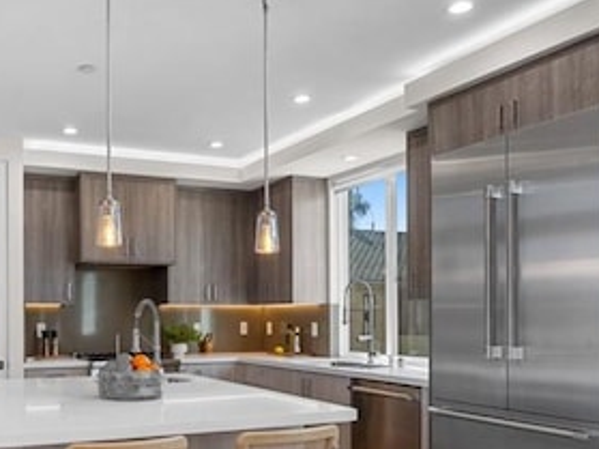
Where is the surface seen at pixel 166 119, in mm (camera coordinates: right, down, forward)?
(-977, -758, 4819)

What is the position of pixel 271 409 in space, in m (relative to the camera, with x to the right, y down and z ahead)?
(-0.12, 0.77, 2.71)

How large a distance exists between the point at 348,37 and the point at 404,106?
2.66 feet

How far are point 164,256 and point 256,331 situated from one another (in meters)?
1.35

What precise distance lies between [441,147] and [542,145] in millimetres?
656

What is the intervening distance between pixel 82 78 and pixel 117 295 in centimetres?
274

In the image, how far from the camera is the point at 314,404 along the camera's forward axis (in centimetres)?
290

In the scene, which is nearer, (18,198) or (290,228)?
(18,198)

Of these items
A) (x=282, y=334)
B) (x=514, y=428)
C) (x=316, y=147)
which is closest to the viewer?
(x=514, y=428)

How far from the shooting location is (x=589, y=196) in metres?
3.26

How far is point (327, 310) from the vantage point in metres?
6.02

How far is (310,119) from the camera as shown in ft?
16.9

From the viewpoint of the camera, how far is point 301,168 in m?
5.82

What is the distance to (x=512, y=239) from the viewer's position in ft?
11.5

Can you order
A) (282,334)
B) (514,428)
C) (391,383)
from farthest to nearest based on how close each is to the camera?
(282,334) > (391,383) > (514,428)

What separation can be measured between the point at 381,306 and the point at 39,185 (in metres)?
3.07

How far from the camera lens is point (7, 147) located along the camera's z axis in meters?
4.96

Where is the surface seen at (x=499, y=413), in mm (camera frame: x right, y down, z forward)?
(954, 949, 3482)

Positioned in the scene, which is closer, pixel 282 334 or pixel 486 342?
pixel 486 342

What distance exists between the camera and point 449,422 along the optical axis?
3.75 metres

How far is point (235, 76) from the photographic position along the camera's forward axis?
4059 millimetres

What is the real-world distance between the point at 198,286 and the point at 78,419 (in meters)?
3.89
